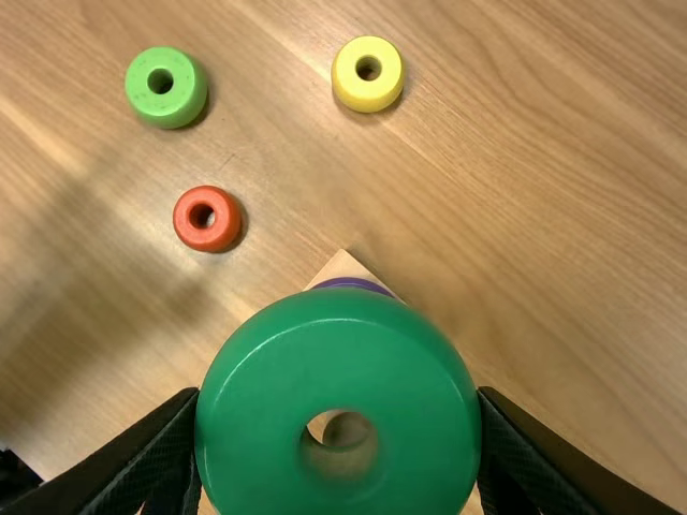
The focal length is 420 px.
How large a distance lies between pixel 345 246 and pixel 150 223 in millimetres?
137

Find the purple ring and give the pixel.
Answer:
(354, 283)

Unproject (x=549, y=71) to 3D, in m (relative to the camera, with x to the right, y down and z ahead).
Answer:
(0.148, -0.131, 0.287)

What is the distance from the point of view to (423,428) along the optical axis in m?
0.079

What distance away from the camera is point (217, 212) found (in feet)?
0.888

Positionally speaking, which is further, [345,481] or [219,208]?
[219,208]

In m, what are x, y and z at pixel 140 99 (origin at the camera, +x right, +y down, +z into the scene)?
(-0.130, -0.106, 0.274)

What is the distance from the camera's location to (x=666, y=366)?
279 millimetres

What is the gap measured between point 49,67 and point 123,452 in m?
0.335

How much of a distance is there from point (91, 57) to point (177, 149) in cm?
9.3

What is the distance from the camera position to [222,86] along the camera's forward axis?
0.293m

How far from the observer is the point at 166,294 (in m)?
0.289

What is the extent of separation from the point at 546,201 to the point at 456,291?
88 mm

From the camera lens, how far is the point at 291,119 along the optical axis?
0.956 feet

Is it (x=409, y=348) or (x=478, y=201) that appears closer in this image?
(x=409, y=348)

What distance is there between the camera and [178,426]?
80 millimetres

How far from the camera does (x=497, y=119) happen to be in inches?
11.31

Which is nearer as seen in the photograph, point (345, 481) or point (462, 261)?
point (345, 481)

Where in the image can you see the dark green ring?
[338, 371]
